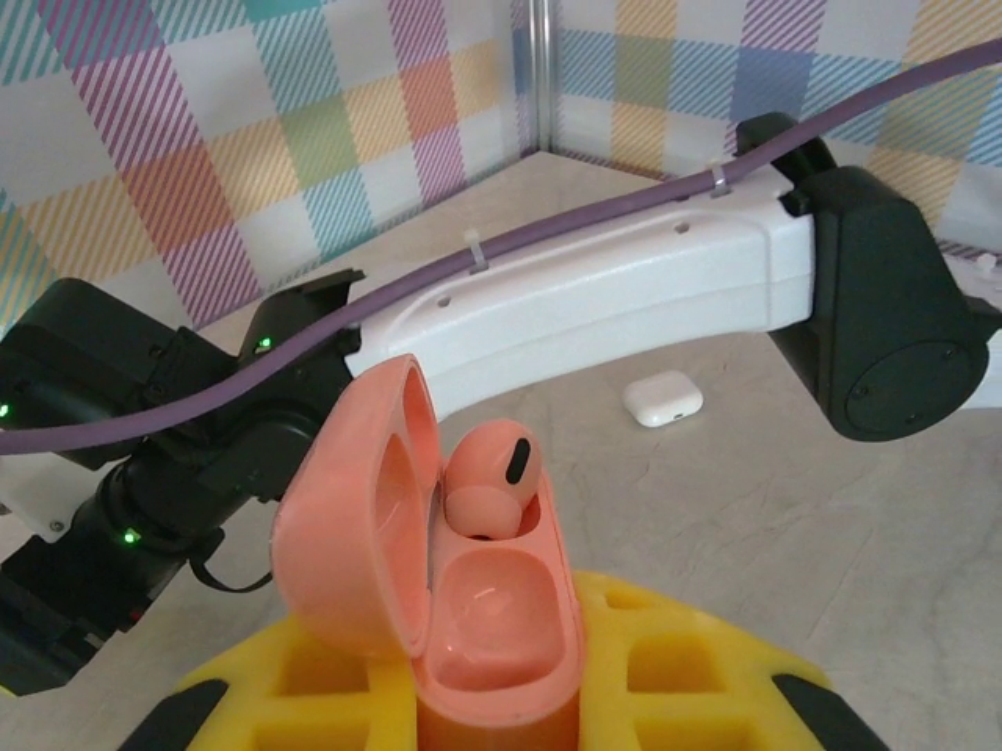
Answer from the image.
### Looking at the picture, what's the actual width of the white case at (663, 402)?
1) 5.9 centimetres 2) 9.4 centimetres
1

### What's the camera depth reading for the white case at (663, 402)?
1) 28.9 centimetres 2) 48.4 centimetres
2

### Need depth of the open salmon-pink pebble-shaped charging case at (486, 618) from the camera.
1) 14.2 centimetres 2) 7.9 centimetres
2

